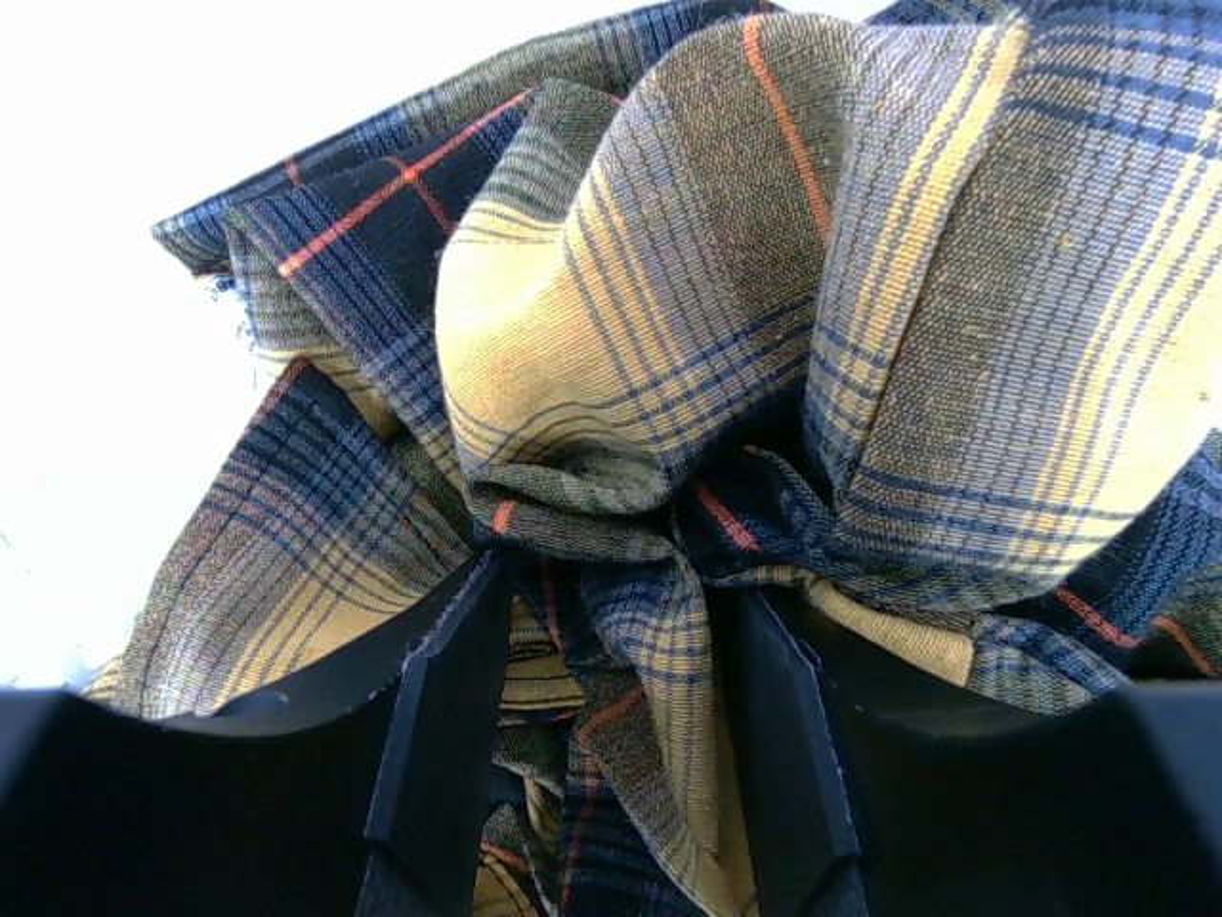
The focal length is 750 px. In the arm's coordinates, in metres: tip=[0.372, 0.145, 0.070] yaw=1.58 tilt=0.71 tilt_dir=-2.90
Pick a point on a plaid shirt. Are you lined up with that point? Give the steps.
Plaid shirt: at (697, 297)
Where the gripper would land if it went straight down: (609, 564)
Gap right in the image ≈ 0.020 m
Gap up in the image ≈ 0.051 m
Image right, in the arm's axes = (cos(yaw), sin(yaw)) = (cos(1.58), sin(1.58)) = (-0.009, 1.000)
Image up, in the arm's axes = (-sin(yaw), cos(yaw)) = (-1.000, -0.009)
Move = gap right × image right + gap up × image up = 0.020 × (-0.009, 1.000) + 0.051 × (-1.000, -0.009) = (-0.051, 0.020) m
New position = tip + move = (0.372, 0.145) + (-0.051, 0.020) = (0.321, 0.165) m
Length of the move = √((-0.051)² + 0.020²) = 0.055 m
Lined up (within 0.02 m)? 0.055 ≥ 0.02, so no
